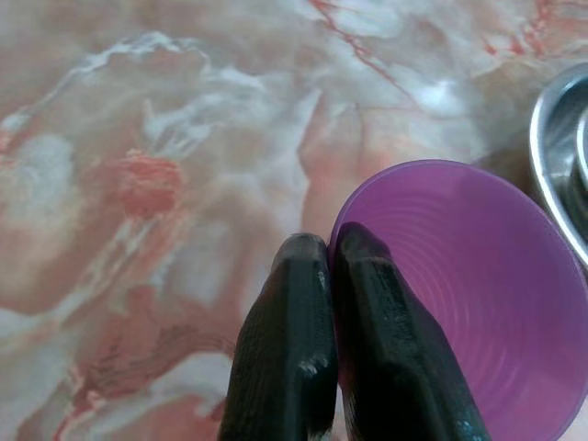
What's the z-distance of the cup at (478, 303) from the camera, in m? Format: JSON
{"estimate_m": 0.127}

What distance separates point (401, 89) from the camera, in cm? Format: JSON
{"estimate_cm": 24.3}

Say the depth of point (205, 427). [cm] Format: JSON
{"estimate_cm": 14.7}

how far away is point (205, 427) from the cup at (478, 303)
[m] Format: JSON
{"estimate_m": 0.114}

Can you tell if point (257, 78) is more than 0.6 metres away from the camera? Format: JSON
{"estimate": false}

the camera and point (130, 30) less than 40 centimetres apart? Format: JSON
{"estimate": true}

